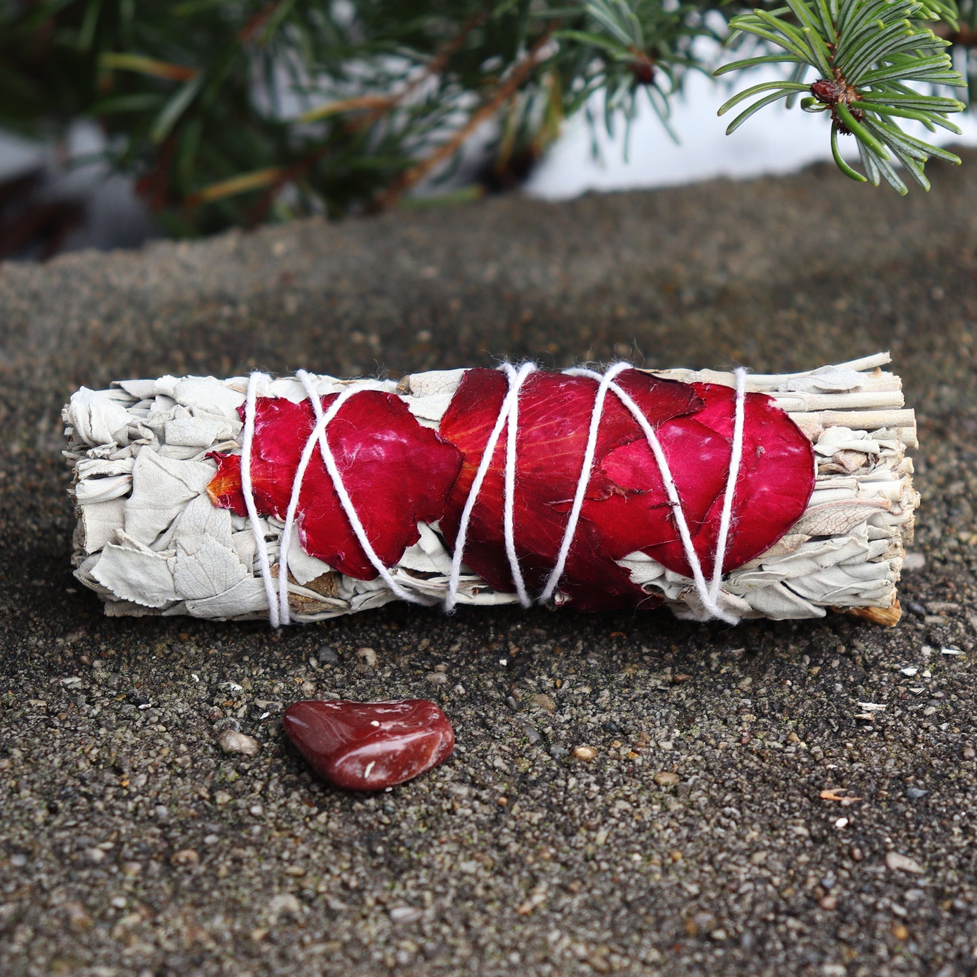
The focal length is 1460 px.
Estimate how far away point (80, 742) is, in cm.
18.3
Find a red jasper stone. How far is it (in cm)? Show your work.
Pixel: (370, 740)
Edge pixels: (288, 735), (452, 744)
Span in pixels = √((452 - 288)² + (744 - 735)²) = 164 px
Physical span ≈ 2.0 cm
Distance = focal length × physical span / span in pixels = 1460 × 2.0 / 164 = 17.8 cm
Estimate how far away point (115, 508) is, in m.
0.186
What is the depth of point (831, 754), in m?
0.185
